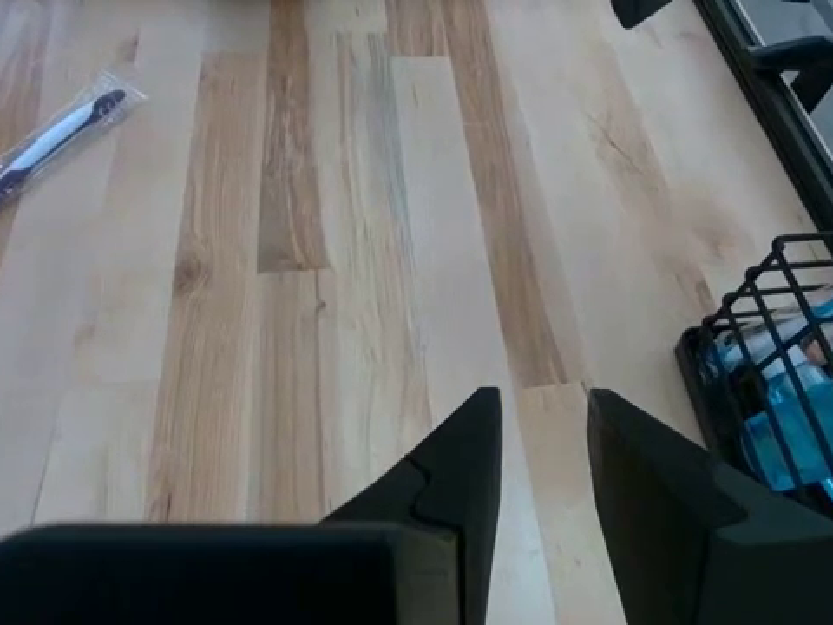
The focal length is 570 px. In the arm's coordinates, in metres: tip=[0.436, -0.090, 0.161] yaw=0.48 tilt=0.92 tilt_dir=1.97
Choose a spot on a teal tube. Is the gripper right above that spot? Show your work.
Teal tube: pixel (799, 422)
Spot straight below the gripper: (472, 554)
Error right in the picture ≈ 0.132 m
Error up in the picture ≈ 0.045 m
Picture right, in the arm's axes = (cos(yaw), sin(yaw)) = (cos(0.48), sin(0.48)) = (0.887, 0.462)
Picture up, in the arm's axes = (-sin(yaw), cos(yaw)) = (-0.462, 0.887)
Move = error right · picture right + error up · picture up = 0.132 · (0.887, 0.462) + 0.045 · (-0.462, 0.887) = (0.096, 0.101) m
Target = tip + move = (0.436, -0.090) + (0.096, 0.101) = (0.532, 0.011) m
Length of the move = √(0.096² + 0.101²) = 0.139 m
Lined up (within 0.02 m)? 0.139 ≥ 0.02, so no
